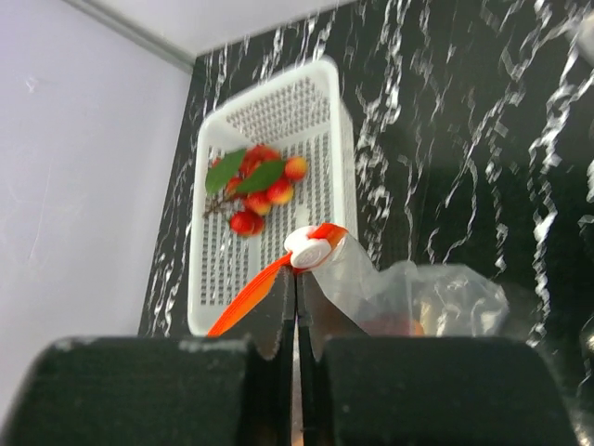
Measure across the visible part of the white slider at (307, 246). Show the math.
Actual size ≈ 1.3 cm
Edges: (291, 260), (317, 239)
Size in the image = √((317 − 291)² + (260 − 239)²) = 33 px
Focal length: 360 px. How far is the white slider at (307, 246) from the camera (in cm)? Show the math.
Depth = focal length × actual size / size in the image = 360 × 1.3 / 33 = 14.2 cm
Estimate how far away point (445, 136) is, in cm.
44.0
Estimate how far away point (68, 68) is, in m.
0.684
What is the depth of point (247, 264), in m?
0.593
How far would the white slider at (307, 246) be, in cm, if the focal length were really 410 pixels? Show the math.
Depth = focal length × actual size / size in the image = 410 × 1.3 / 33 = 16.2 cm
